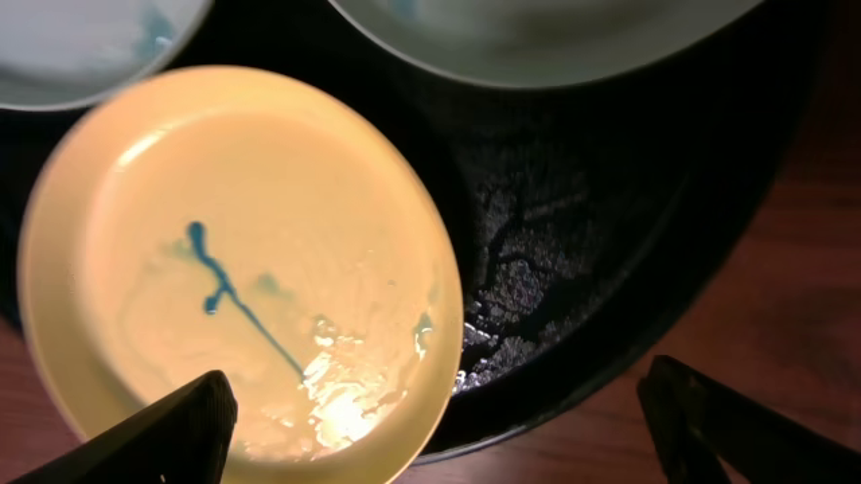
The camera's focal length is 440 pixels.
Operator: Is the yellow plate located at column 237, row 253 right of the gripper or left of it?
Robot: Left.
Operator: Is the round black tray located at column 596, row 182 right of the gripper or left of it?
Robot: Right.
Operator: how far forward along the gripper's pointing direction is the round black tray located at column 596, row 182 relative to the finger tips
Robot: 8.6 centimetres.
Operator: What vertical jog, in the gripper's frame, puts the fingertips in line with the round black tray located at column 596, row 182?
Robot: 2.3 centimetres up.
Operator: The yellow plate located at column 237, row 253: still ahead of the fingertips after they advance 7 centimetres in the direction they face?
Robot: Yes.
